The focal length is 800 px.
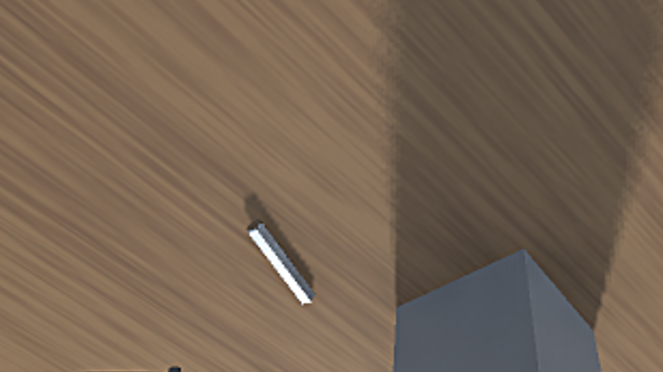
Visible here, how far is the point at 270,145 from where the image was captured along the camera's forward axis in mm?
214

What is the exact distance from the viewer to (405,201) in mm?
221

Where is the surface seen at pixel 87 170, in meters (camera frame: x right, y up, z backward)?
(-0.066, 0.004, -0.226)

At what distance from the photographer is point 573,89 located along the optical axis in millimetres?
193

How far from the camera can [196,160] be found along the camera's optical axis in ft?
0.720

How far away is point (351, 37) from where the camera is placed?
7.50 inches

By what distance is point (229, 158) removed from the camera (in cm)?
21.8

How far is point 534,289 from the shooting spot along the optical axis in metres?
0.219

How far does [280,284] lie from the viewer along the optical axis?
0.247 m

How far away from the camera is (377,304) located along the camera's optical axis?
0.815 ft
